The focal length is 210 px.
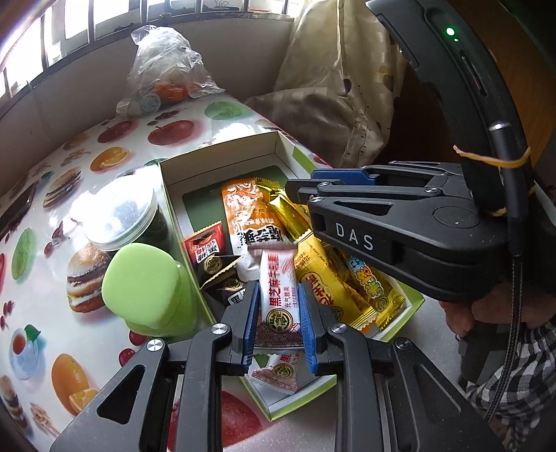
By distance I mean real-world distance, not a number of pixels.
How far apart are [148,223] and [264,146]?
0.171 metres

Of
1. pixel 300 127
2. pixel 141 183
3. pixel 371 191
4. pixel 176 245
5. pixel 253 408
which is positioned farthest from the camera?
pixel 300 127

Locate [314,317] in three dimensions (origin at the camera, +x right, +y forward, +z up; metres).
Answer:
(0.016, 0.086, -0.036)

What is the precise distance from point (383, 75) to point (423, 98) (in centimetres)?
27.5

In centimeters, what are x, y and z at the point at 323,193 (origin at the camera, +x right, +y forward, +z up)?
(2.3, 10.3, 2.0)

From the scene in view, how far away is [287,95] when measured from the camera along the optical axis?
508 mm

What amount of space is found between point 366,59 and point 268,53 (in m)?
0.295

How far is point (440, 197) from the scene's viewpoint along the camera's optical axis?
0.202 ft

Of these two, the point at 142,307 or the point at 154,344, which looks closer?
the point at 154,344

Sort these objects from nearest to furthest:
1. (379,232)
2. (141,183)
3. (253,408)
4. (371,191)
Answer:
1. (379,232)
2. (371,191)
3. (253,408)
4. (141,183)

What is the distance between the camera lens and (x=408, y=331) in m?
0.152

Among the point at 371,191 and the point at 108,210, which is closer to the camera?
the point at 371,191

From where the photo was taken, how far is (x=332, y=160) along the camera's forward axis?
0.546m

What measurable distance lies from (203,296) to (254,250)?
0.172 feet

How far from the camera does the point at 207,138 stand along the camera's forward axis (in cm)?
28.8

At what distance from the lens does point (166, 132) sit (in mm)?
295

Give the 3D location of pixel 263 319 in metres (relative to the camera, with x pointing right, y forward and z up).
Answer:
(-0.007, 0.105, -0.044)

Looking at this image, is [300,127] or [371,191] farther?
[300,127]

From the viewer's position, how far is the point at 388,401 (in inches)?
2.00

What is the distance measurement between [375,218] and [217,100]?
438 mm

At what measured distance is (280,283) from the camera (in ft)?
0.381

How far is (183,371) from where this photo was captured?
0.064 metres

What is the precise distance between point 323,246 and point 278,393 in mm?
117
